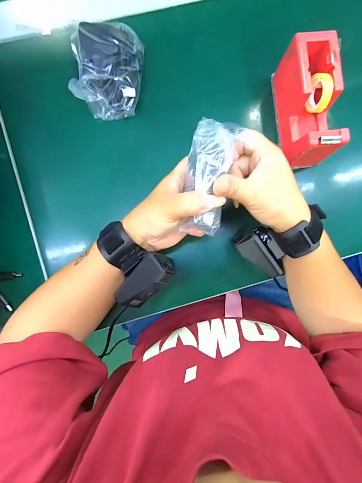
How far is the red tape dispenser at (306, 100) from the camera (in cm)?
29.8
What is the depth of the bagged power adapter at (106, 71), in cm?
31.4
